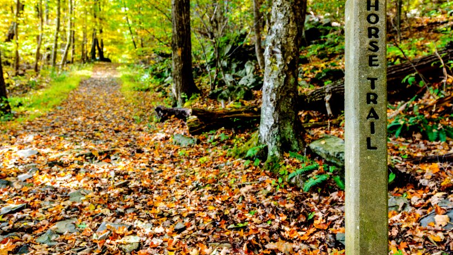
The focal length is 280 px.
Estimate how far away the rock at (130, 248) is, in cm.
375.8
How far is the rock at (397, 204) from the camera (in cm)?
415.6
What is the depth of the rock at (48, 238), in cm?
384.6
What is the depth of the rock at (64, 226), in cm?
414.8
